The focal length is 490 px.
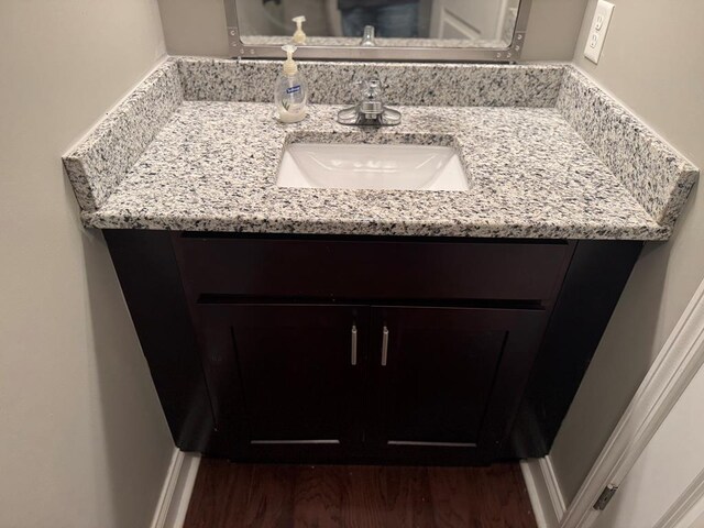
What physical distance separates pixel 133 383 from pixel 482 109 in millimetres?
997

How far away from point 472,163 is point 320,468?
919mm

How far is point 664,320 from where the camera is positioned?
0.81m

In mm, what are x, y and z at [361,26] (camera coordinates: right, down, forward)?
(21, -539, 1124)

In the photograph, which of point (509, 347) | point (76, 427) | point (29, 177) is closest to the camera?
point (29, 177)

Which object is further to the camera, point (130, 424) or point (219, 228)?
point (130, 424)

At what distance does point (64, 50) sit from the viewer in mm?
751

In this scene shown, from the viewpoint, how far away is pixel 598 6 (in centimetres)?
103

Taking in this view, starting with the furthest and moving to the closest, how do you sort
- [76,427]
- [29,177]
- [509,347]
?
[509,347] > [76,427] > [29,177]

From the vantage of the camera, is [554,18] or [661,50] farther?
[554,18]

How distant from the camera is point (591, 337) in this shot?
100cm

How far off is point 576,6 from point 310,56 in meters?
0.60

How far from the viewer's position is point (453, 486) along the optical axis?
1.34 m

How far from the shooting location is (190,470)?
52.5 inches

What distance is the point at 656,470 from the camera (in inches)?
33.1

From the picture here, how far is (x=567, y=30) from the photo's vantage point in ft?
3.70

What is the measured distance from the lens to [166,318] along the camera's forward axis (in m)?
0.98

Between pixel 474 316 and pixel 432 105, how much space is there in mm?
547

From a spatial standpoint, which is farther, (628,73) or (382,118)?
(382,118)

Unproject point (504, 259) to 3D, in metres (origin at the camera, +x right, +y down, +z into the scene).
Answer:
(0.27, -0.01, 0.87)

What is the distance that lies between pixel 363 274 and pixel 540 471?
802 millimetres

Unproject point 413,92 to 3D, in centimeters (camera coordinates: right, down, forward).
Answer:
(15, -41, 118)

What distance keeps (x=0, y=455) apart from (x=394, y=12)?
1.08m
